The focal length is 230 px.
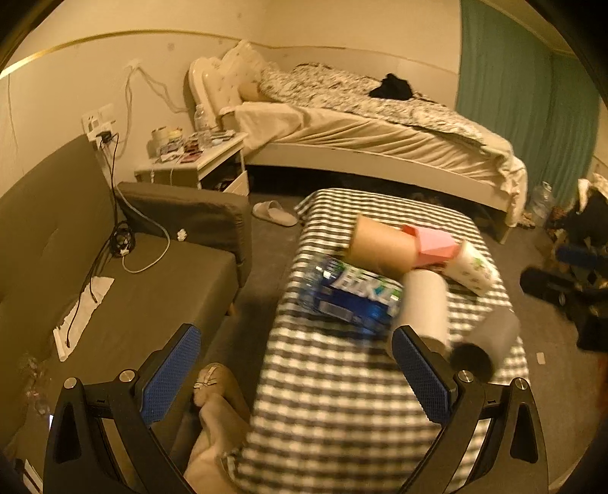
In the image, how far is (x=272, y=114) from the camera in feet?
3.63

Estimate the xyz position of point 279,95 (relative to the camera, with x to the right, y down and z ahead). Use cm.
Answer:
(-9.5, -102.4, 119.5)

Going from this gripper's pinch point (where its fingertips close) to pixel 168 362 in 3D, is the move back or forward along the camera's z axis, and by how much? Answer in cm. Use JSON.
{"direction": "back", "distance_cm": 5.5}

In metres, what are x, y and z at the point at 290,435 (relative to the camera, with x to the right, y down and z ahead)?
(-0.005, 0.175, 0.186)

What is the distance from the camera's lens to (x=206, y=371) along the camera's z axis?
0.59 meters

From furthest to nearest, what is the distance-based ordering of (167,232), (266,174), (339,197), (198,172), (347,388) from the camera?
(266,174)
(198,172)
(167,232)
(339,197)
(347,388)

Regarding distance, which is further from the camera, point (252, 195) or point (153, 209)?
point (252, 195)

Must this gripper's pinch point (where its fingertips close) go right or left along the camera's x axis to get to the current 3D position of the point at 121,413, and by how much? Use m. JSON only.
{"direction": "left", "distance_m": 0.052}

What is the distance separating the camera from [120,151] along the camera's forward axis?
0.72 meters

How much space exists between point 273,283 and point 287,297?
2.251 ft

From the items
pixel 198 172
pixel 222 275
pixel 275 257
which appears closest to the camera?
pixel 222 275

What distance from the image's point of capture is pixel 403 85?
4.366 ft

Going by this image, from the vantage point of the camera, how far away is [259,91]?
4.144ft

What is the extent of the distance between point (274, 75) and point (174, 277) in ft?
4.68

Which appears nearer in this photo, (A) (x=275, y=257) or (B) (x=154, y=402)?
(B) (x=154, y=402)

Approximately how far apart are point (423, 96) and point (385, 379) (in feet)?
6.95

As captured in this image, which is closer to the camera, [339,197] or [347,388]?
[347,388]

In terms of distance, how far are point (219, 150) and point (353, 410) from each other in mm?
1021

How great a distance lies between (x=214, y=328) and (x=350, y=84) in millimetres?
1790

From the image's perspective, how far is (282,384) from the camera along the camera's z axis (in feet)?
0.74

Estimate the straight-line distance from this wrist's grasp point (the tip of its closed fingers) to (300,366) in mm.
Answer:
140

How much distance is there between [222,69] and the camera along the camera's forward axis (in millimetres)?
1079

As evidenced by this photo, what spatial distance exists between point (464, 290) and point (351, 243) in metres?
0.22

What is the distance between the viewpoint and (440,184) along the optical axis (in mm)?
1089

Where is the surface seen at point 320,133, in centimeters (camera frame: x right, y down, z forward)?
(13.7, -67.1, 111.4)

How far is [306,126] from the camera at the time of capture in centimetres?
111.0

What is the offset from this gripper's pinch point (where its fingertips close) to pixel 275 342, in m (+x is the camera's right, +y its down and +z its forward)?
(-0.023, 0.063, 0.134)
